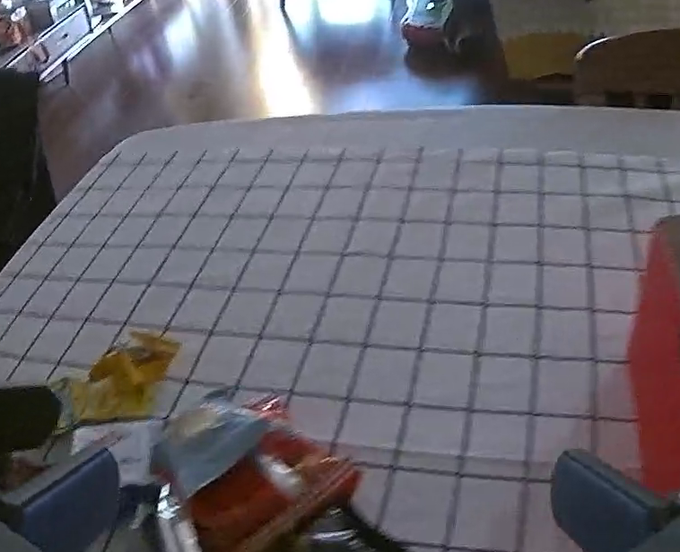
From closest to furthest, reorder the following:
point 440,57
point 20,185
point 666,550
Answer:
point 666,550, point 20,185, point 440,57

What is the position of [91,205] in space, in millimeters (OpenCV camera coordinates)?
(-259, -75, 664)

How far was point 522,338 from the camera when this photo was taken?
44.2 centimetres

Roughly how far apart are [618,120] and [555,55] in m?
1.43

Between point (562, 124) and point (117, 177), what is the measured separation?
0.48 metres

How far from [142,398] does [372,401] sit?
156 millimetres

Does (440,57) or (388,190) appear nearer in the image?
(388,190)

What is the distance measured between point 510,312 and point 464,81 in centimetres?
223.5

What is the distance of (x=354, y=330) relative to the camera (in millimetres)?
471

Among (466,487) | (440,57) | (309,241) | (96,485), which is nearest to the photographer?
(96,485)

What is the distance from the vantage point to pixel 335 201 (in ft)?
1.97

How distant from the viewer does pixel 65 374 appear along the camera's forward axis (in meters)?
0.48

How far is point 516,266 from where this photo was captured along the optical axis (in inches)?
19.60

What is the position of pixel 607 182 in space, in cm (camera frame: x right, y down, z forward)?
(24.0, -8.5, 56.4)

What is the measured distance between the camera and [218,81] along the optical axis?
2896 mm

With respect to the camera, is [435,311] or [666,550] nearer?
[666,550]

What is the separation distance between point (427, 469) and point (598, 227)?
264 millimetres

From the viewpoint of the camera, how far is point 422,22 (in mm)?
2639

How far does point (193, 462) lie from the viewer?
0.35m

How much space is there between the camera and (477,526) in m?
0.34

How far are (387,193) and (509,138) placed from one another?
0.15m

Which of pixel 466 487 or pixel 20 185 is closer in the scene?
pixel 466 487

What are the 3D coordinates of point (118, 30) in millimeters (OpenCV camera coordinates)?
(-1346, -1506, 3743)
